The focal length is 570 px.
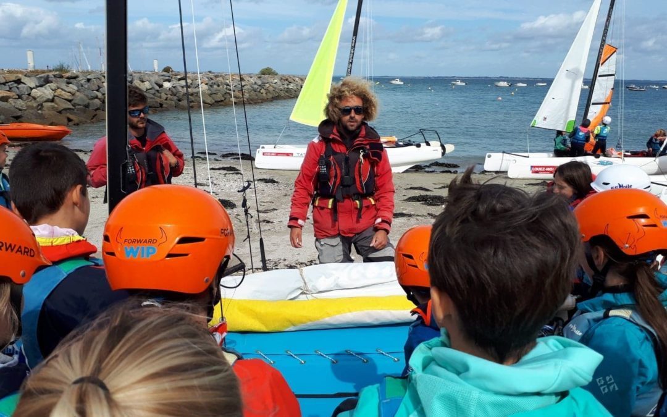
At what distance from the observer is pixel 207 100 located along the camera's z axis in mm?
42531

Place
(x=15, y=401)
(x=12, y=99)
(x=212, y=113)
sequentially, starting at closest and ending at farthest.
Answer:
(x=15, y=401), (x=12, y=99), (x=212, y=113)

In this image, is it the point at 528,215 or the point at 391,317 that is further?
the point at 391,317

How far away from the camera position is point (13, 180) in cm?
222

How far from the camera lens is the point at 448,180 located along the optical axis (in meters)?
13.9

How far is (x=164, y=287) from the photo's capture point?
1748mm

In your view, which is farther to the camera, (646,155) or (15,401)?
(646,155)

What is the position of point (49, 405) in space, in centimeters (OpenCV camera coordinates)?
(-40, 28, 80)

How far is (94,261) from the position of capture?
222cm

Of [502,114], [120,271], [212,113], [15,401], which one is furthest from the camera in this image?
[502,114]

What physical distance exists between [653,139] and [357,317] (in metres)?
15.6

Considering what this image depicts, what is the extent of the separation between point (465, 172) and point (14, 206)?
1.79 metres

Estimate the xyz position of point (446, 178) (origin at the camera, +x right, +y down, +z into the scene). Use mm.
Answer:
(2851, -746, 14273)

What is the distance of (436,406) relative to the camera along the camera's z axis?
3.43 feet

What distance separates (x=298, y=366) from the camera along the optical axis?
125 inches

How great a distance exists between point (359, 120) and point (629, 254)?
2283 mm

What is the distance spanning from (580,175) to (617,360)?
8.18ft

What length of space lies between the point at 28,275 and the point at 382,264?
266 centimetres

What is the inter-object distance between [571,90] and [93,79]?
27.0 m

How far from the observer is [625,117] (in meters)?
49.4

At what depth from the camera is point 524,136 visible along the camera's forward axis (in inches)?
1302

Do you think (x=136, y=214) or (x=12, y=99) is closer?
(x=136, y=214)

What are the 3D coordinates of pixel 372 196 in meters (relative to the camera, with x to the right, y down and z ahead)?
(0.27, -0.08, 3.94)
